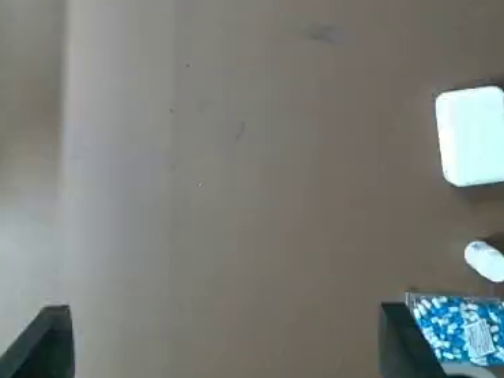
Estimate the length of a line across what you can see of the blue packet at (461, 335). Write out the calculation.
Actual size ≈ 7.8 cm
Edge pixels: (460, 362), (464, 297)
Size in the image = sqrt((464 - 460)^2 + (362 - 297)^2) = 65 px
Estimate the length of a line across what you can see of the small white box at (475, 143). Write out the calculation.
Actual size ≈ 11.0 cm
Edge pixels: (469, 88), (481, 184)
Size in the image = sqrt((481 - 469)^2 + (184 - 88)^2) = 97 px
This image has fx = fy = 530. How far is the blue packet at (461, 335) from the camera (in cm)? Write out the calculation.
Distance from the camera = focal length * actual size / size in the image = 530 * 7.8 / 65 = 63.6 cm
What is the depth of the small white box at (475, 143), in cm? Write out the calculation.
Distance from the camera = focal length * actual size / size in the image = 530 * 11.0 / 97 = 60.1 cm
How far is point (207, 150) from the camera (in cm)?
62.8
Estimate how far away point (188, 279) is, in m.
0.634
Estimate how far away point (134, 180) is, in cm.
63.0
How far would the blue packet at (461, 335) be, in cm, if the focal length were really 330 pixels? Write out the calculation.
Distance from the camera = focal length * actual size / size in the image = 330 * 7.8 / 65 = 39.6 cm
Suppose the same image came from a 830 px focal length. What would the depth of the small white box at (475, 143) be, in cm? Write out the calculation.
Distance from the camera = focal length * actual size / size in the image = 830 * 11.0 / 97 = 94.1 cm
